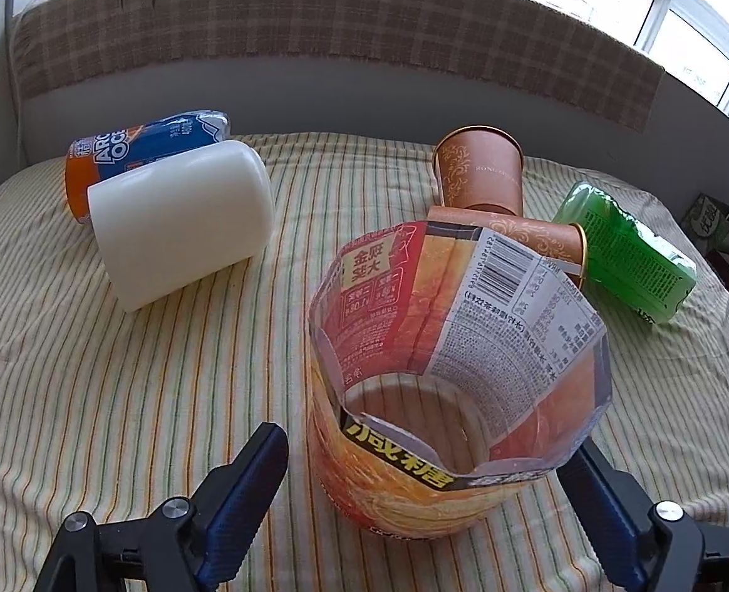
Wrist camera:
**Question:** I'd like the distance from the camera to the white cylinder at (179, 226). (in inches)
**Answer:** 6.6 inches

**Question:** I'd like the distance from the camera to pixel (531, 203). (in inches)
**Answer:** 12.7 inches

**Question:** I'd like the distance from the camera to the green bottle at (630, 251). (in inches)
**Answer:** 8.8 inches

